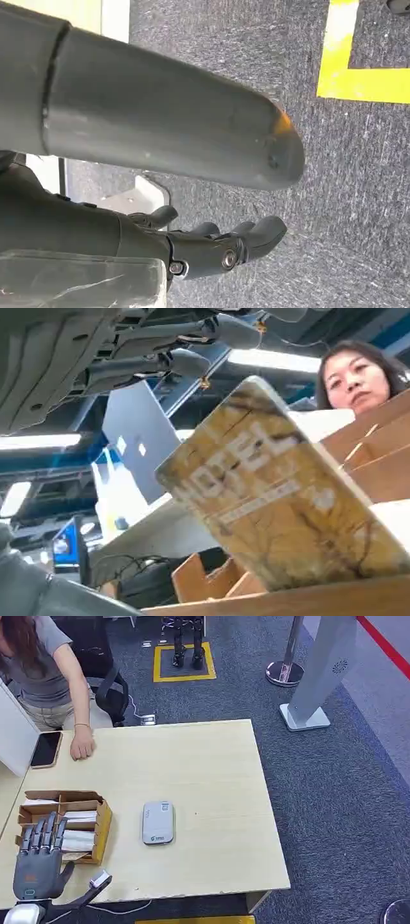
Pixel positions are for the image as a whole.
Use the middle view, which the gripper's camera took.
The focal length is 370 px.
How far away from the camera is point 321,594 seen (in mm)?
87

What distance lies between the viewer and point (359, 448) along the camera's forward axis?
0.20m

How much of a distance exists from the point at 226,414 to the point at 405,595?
0.05 metres

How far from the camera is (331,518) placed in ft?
0.25

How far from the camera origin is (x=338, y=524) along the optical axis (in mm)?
75

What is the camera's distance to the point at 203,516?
10.8 centimetres

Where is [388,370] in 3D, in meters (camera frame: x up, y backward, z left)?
(0.210, -0.788, -0.418)

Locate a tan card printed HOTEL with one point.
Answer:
[271, 495]

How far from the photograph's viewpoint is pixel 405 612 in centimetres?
6.8

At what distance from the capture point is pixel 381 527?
69mm

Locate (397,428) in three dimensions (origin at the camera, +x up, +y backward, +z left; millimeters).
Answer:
(19, -188, -105)

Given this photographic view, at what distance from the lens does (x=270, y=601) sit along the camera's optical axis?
0.346 feet
